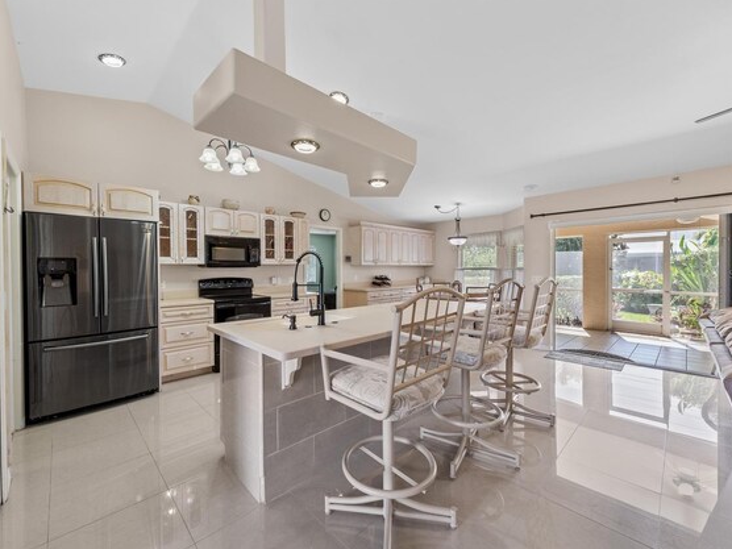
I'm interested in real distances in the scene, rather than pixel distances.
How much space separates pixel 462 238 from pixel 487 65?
3263 millimetres

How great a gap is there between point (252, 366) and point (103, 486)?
120 centimetres

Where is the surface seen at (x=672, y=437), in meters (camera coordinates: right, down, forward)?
(2.28, 1.22, 2.52)

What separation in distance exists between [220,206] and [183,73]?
5.41 ft

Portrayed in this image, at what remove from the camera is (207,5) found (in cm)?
239

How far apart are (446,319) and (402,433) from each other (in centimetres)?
138

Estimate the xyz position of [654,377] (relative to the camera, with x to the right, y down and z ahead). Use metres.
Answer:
(3.33, 1.18, 3.90)

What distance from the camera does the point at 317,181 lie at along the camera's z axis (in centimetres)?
551

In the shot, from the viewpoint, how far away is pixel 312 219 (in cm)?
562

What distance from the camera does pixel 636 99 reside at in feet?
9.30

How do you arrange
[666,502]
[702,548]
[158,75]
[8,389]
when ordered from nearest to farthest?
1. [702,548]
2. [666,502]
3. [8,389]
4. [158,75]

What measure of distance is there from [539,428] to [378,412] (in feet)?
6.19

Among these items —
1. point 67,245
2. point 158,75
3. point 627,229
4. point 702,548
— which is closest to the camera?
point 702,548

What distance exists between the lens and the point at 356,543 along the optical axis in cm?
153

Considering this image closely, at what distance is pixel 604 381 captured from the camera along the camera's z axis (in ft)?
12.3

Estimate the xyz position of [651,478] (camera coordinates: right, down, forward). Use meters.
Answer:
(1.71, 1.23, 2.03)

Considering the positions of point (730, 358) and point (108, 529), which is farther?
point (730, 358)

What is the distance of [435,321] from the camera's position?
5.01 ft

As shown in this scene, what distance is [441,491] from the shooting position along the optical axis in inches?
74.3

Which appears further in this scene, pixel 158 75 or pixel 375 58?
pixel 158 75

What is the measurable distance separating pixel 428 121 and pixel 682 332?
582 cm

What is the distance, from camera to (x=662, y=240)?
19.2 ft
